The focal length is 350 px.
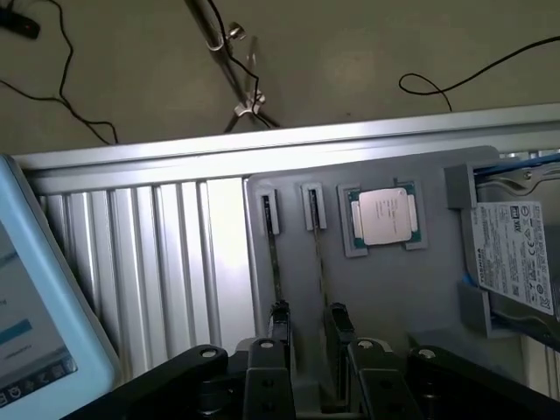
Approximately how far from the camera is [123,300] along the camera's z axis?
29.6 cm

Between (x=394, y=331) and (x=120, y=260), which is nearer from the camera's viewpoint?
(x=394, y=331)

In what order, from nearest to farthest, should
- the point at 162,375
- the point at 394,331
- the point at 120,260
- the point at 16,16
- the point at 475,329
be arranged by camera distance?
the point at 162,375, the point at 475,329, the point at 394,331, the point at 120,260, the point at 16,16

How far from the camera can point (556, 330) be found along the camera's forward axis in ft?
0.587

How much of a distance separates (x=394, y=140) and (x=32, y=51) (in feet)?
4.431

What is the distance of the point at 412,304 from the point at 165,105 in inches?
42.29

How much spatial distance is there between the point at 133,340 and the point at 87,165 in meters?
0.157

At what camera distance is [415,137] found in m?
0.288

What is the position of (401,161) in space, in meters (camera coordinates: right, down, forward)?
(0.098, -0.042, 0.278)

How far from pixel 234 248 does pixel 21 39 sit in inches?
52.68

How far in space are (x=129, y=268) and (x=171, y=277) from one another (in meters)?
0.038

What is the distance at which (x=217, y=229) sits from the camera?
293 mm

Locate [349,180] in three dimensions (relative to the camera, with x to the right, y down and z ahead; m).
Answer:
(0.057, -0.027, 0.279)

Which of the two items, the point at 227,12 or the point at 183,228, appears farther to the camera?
the point at 227,12

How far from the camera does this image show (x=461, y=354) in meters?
0.274

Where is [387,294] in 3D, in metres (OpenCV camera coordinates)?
(0.087, 0.065, 0.278)

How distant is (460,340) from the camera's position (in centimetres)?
27.5

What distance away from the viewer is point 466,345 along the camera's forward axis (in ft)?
0.901

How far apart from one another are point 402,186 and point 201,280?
7.15 inches

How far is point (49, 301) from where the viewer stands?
25.6cm

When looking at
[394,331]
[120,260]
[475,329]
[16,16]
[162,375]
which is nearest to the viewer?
[162,375]

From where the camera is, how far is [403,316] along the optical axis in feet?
0.910

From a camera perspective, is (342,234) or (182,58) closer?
(342,234)
